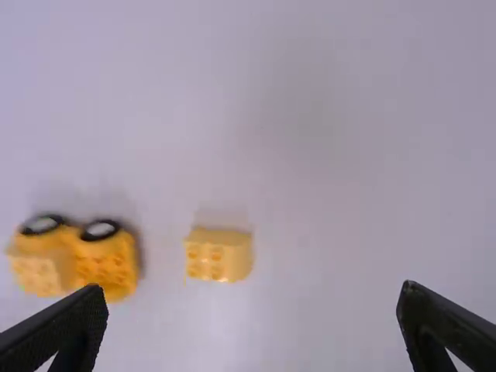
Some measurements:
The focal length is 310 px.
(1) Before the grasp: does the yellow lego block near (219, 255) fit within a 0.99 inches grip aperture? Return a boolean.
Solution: False
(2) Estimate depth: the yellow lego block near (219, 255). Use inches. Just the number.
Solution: 8.4
